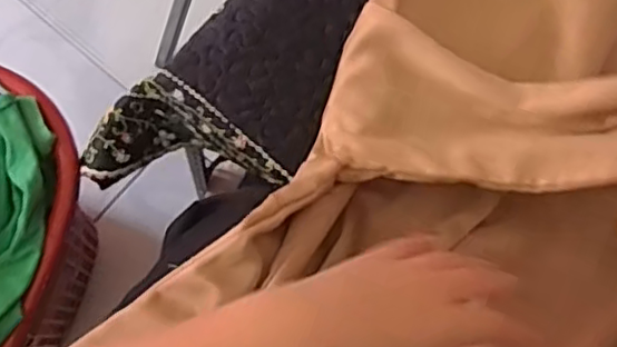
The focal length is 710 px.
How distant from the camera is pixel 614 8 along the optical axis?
2.079 ft

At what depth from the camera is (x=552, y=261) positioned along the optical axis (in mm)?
580

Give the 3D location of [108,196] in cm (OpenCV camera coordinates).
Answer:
(-31.6, 3.6, 110.1)

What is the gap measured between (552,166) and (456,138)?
0.072 meters

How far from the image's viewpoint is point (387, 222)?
1.897 feet

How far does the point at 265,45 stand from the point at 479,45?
184 millimetres

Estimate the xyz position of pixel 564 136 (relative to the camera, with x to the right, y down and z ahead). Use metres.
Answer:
(0.187, -0.028, 0.550)

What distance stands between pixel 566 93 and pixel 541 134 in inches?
1.42

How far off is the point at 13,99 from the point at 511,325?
502 millimetres

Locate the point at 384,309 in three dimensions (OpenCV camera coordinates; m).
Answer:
(0.038, 0.069, 0.370)

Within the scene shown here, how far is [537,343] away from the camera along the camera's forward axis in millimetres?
538

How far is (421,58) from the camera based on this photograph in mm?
590

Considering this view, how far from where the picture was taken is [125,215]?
3.649 feet

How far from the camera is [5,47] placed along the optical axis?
45.94 inches

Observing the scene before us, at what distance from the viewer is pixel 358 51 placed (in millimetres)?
599

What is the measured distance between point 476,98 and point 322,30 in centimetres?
14.6

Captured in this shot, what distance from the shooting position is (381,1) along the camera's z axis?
614 mm
